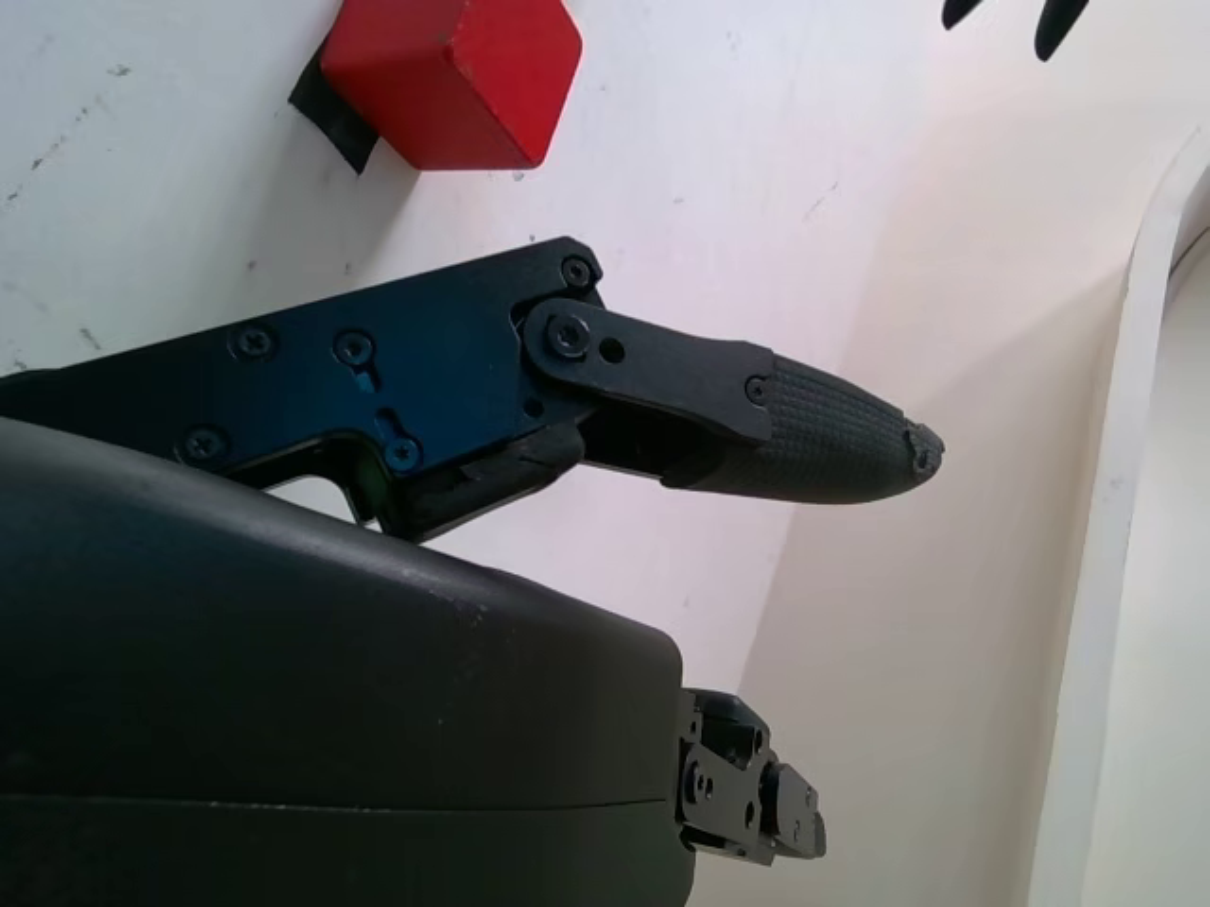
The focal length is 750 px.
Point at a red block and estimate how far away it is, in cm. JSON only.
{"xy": [456, 67], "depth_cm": 17.8}
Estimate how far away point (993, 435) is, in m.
0.751
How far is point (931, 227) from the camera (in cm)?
79.2
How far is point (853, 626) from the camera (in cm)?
71.6
